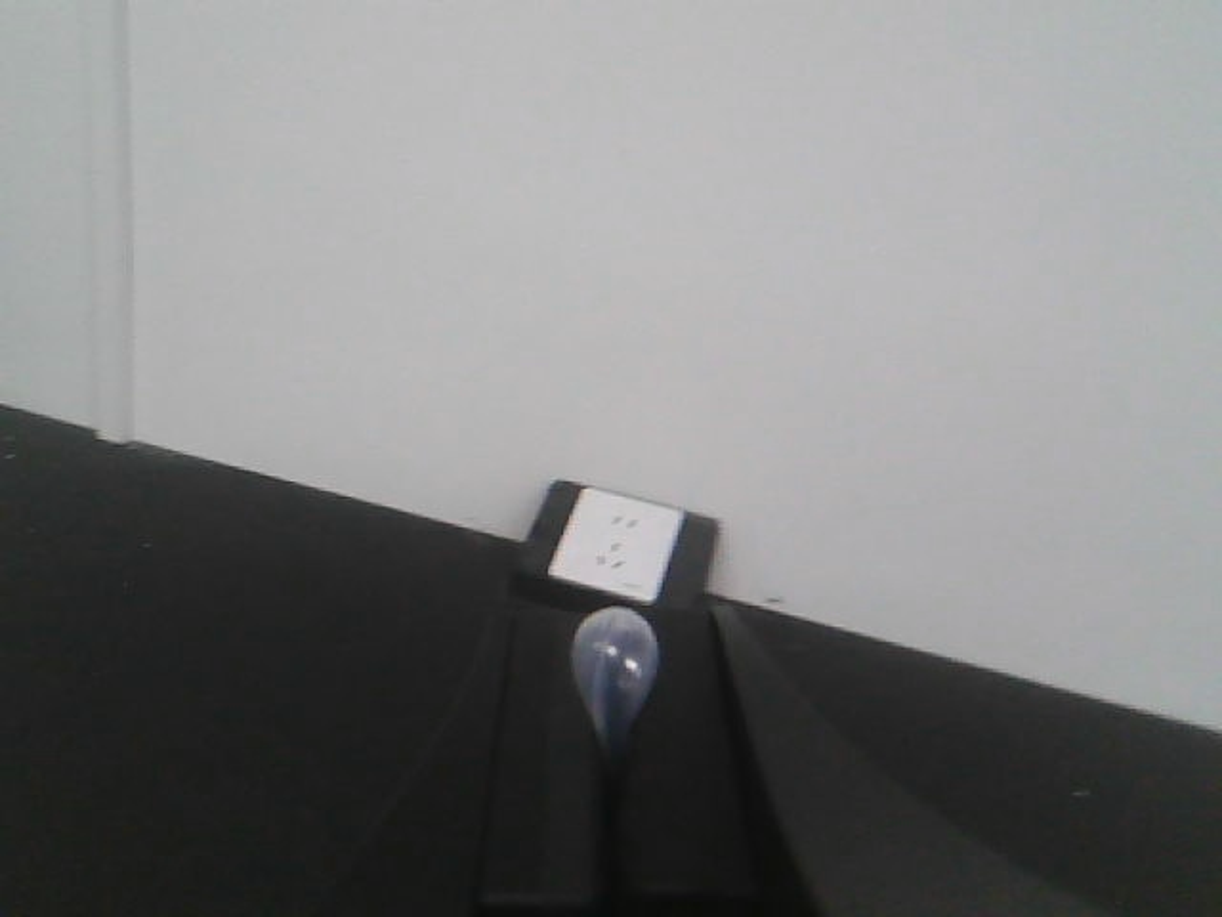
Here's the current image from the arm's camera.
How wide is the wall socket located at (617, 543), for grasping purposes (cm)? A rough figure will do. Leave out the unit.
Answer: 9
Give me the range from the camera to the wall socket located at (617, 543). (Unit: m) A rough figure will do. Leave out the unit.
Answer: 0.76
